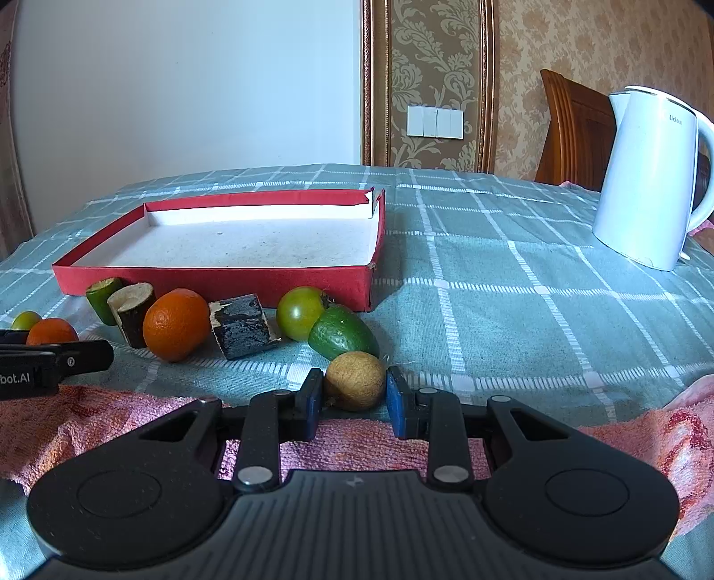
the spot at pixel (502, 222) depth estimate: 39 cm.
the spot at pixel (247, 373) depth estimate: 18 cm.
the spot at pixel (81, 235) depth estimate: 40 cm.
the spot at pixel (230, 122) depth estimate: 82 cm.
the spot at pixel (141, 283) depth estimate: 20 cm.
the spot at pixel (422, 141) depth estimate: 87 cm.
